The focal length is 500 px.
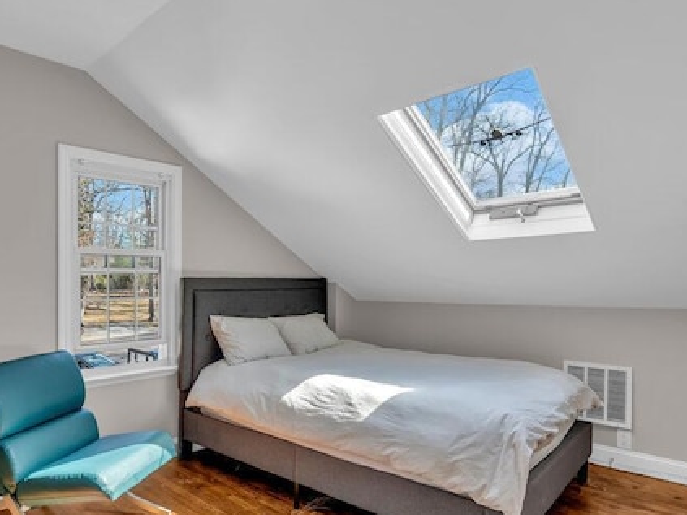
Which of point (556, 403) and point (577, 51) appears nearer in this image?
point (577, 51)

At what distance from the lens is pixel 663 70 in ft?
6.70

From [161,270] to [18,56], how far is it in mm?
1508

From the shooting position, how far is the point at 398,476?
7.65 feet

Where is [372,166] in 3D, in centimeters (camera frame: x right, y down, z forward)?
(15, -52, 296)

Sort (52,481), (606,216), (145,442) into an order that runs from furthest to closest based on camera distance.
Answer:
(606,216)
(145,442)
(52,481)

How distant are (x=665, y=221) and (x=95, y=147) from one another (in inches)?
124

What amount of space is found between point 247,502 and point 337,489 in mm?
566

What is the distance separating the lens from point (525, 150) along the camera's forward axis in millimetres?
2935

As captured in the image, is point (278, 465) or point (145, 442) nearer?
point (145, 442)

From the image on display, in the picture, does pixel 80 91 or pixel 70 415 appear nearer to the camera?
pixel 70 415

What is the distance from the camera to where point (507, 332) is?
3.90 meters

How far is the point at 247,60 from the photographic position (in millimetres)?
2541

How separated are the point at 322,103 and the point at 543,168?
128cm

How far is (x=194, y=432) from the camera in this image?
3256 millimetres

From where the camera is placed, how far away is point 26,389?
85.8 inches

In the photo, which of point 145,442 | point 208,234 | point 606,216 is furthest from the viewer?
point 208,234

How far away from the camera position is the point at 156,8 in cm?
239

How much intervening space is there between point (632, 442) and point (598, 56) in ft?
8.38

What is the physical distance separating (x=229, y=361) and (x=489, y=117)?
86.4 inches

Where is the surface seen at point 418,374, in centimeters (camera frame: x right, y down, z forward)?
(43, 71, 302)

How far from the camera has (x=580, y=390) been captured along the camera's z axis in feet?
9.95

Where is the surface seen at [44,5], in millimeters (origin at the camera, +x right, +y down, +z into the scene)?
(-1432, -1204, 2280)
